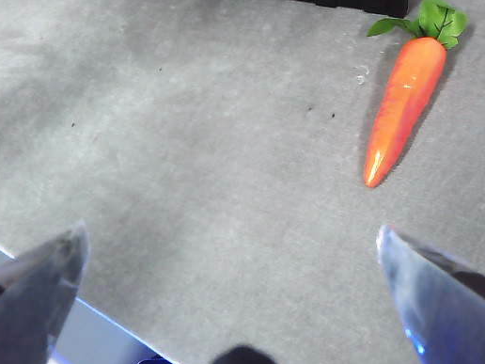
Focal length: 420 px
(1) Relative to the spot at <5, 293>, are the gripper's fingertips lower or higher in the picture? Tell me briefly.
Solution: The gripper's fingertips are higher in the picture.
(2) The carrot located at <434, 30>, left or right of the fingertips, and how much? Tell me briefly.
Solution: About 180 millimeters to the right.
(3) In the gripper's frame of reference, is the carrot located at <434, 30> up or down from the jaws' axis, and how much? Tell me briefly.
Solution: Shift 38 millimeters up.
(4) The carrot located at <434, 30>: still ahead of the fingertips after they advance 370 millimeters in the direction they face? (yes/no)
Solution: No
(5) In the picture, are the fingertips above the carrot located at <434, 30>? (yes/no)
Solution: No.
